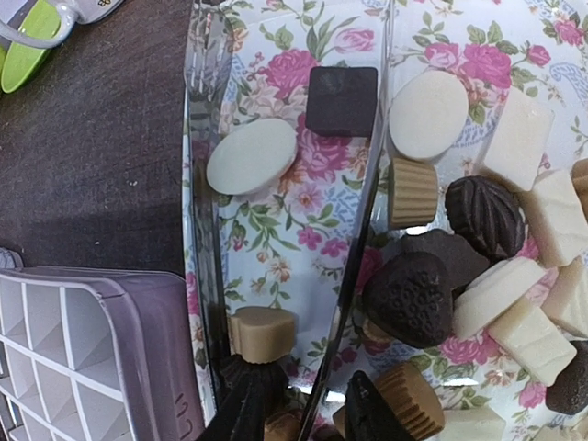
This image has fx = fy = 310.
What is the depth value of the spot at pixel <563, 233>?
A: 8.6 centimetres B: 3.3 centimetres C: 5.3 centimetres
A
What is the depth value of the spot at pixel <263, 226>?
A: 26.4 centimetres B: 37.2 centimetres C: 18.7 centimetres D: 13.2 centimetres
D
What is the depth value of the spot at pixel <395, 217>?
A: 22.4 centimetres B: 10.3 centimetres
B
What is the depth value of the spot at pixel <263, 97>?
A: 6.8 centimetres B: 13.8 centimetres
B
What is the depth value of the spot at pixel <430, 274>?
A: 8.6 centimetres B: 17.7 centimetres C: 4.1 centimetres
A
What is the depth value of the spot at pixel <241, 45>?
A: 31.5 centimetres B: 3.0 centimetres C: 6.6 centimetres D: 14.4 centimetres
D
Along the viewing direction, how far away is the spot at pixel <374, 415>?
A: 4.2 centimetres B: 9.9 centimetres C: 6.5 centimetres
C
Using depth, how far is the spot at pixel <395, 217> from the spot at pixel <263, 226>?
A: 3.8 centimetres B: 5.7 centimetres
B
